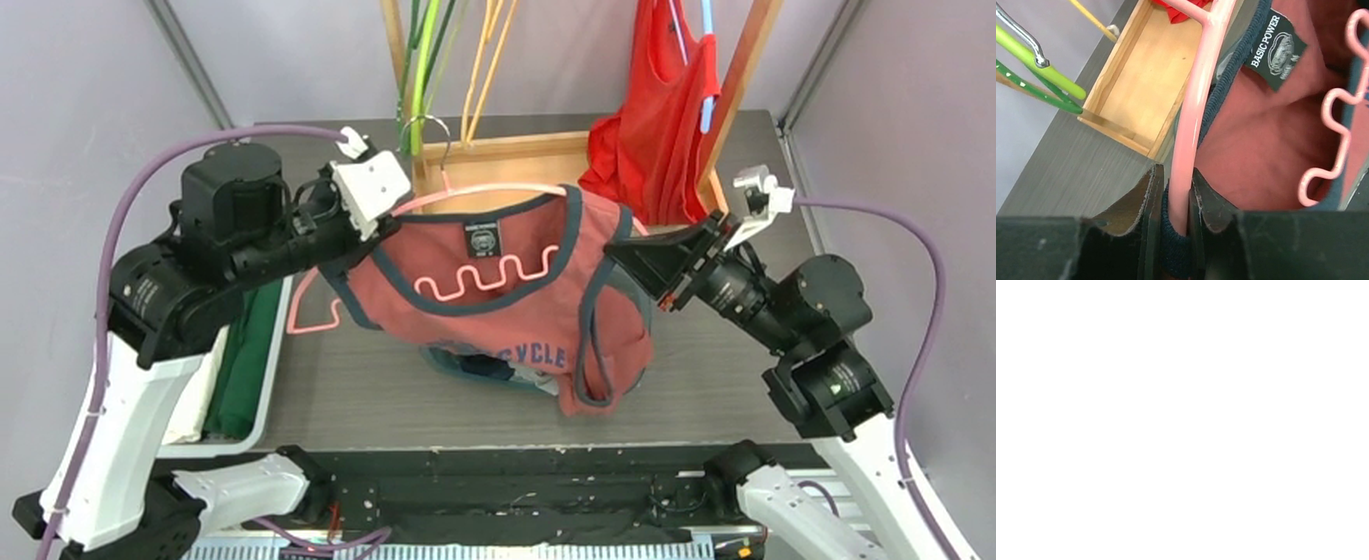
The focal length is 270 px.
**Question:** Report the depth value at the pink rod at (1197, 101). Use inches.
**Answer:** I'd estimate 4.1 inches.

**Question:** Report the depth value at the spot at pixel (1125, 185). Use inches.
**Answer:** I'd estimate 24.5 inches.

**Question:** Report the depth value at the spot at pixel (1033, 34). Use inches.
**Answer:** I'd estimate 23.8 inches.

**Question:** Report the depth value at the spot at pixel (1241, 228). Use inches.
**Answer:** I'd estimate 1.4 inches.

